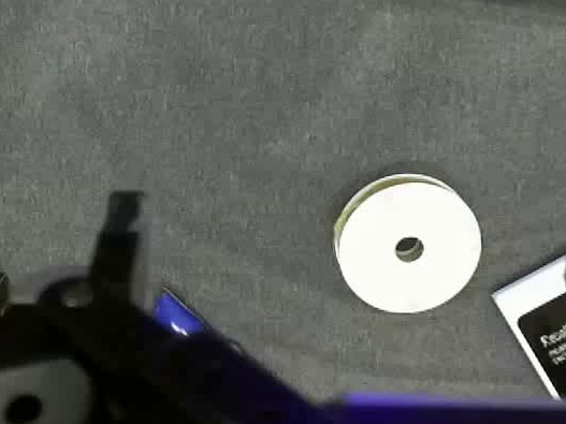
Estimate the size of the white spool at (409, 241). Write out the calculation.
Real size ≈ 10.0 cm
Opposite edges: (348, 282), (465, 204)
Size in pixels = sqrt((465 - 348)^2 + (282 - 204)^2) = 141 px
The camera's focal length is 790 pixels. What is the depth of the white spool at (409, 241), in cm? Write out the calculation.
Distance = focal length * real size / size in pixels = 790 * 10.0 / 141 = 56.0 cm
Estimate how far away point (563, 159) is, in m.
0.566
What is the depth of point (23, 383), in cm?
11.0
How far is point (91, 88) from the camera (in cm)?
55.5
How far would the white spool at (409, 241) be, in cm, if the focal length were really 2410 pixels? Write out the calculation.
Distance = focal length * real size / size in pixels = 2410 * 10.0 / 141 = 170.9 cm
